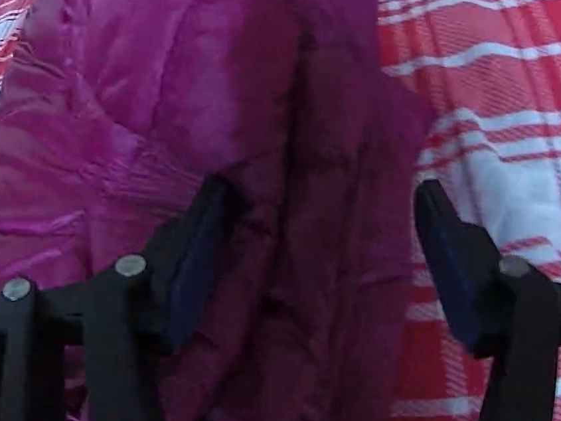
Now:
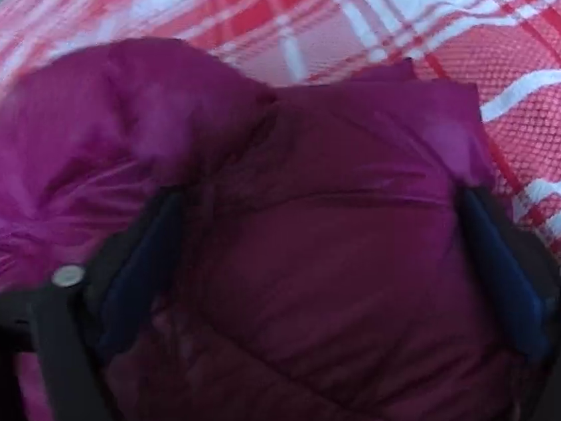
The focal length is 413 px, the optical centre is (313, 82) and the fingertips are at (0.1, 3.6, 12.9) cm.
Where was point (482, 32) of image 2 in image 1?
[468, 8]
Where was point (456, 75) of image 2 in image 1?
[439, 31]
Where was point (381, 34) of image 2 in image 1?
out of view
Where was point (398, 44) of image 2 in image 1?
[410, 1]
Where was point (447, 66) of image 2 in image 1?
[436, 23]
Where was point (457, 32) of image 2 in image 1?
[451, 3]
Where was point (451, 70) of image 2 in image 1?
[437, 26]
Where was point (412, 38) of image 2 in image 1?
out of view
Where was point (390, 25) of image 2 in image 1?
out of view
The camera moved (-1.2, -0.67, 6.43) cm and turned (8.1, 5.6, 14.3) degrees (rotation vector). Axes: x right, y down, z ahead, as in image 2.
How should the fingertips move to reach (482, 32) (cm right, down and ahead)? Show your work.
Same point in image 1: (468, 8)
Lens distortion: noticeable, but triangulation still works here
Without the rotation = (468, 8) rotated by (-8.1, -5.6, -14.3) degrees = (407, 39)
Disparity in x = 407 − 482 = -75 px
Pixels from centre = 407 − 313 = 94 px
Depth = (focal length × move right − pixels from centre × move ahead) ÷ disparity = (413 × (-1.2) − 94 × 6.43) ÷ (-75) = (-495.6 − 604.42) ÷ (-75) = -1100.02 ÷ (-75) = 14.7 cm
Right of the camera ≈ 6.4 cm
Down from the camera ≈ -1.9 cm
Offset = (right, down, depth) − fingertips = (6.4, -1.9, 14.7) − (0.1, 3.6, 12.9) = (6.3, -5.5, 1.8) cm
Would closing now pinch that exact spot? no
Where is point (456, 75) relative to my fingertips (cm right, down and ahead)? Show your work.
Same point in image 1: (439, 31)
Lens distortion: small
Without the rotation = (439, 31) rotated by (-8.1, -5.6, -14.3) degrees = (386, 66)
Disparity in x = 386 − 456 = -70 px
Pixels from centre = 386 − 313 = 73 px
Depth = (focal length × move right − pixels from centre × move ahead) ÷ disparity = (413 × (-1.2) − 73 × 6.43) ÷ (-70) = (-495.6 − 469.39) ÷ (-70) = -964.99 ÷ (-70) = 13.8 cm
Right of the camera ≈ 5.0 cm
Down from the camera ≈ -0.3 cm
Offset = (right, down, depth) − fingertips = (5.0, -0.3, 13.8) − (0.1, 3.6, 12.9) = (4.9, -3.9, 0.9) cm
Would closing now pinch that exact spot? no
